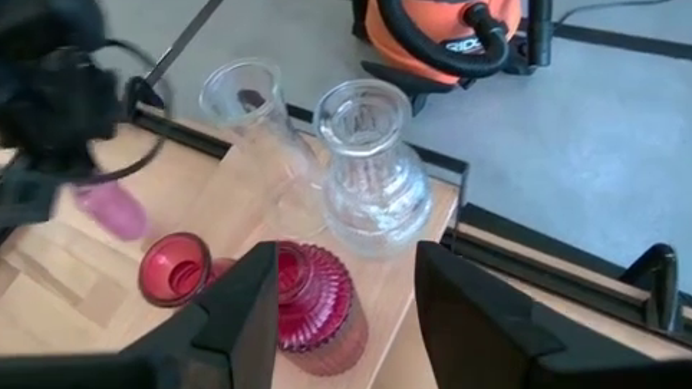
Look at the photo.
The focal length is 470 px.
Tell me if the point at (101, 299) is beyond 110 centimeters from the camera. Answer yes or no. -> no
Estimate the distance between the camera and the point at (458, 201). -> 36.8 centimeters
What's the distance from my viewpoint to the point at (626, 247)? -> 130.0 centimeters
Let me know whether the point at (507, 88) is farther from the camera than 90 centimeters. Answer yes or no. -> yes
